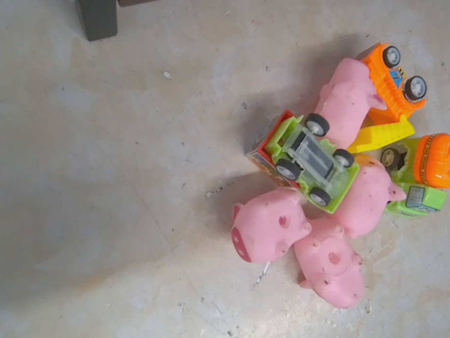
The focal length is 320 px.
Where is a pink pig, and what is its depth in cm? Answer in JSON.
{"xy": [269, 221], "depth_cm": 15.8}
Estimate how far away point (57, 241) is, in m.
0.151
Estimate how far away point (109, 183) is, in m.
0.159
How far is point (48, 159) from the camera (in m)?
0.151
